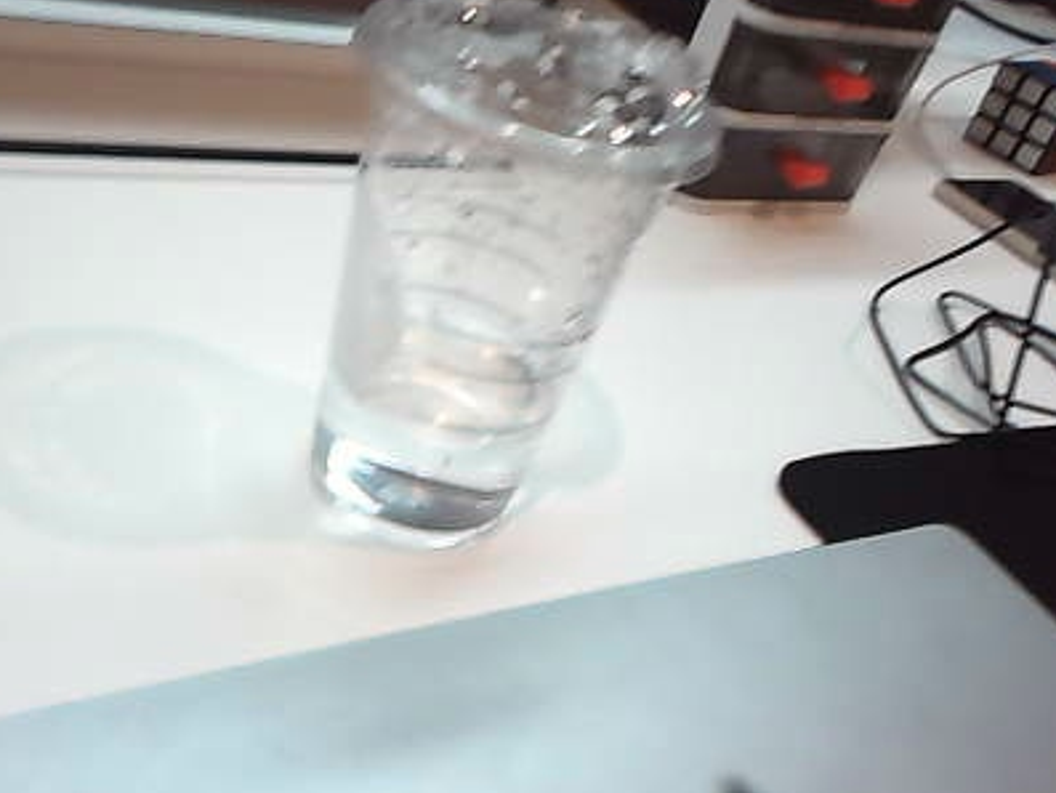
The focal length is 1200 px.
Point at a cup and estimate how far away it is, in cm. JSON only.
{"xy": [533, 137], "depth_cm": 27.3}
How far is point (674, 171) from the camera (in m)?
0.287
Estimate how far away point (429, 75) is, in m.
0.283
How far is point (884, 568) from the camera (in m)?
0.377
